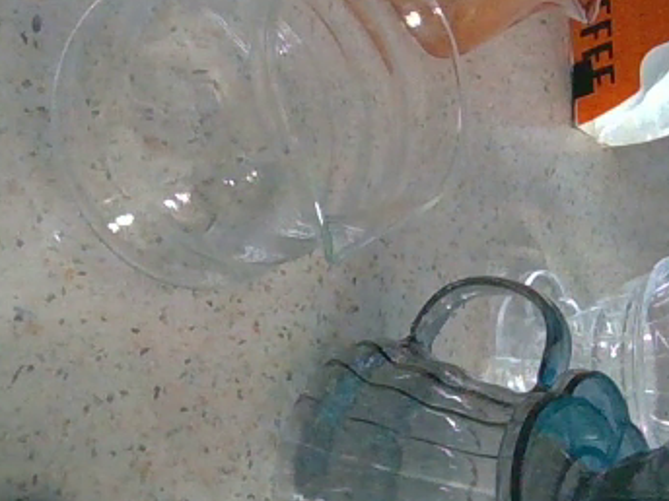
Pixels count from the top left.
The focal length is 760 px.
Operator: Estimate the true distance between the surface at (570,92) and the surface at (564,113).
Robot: 1.7 centimetres
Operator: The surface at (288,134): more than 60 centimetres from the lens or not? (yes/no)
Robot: No
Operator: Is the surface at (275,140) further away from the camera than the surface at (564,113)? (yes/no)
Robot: No
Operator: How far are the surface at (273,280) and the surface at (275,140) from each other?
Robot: 5.4 centimetres
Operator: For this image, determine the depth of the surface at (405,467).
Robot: 24.8 centimetres
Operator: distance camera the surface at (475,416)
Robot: 24.8 centimetres
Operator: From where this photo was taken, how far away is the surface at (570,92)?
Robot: 48.2 centimetres
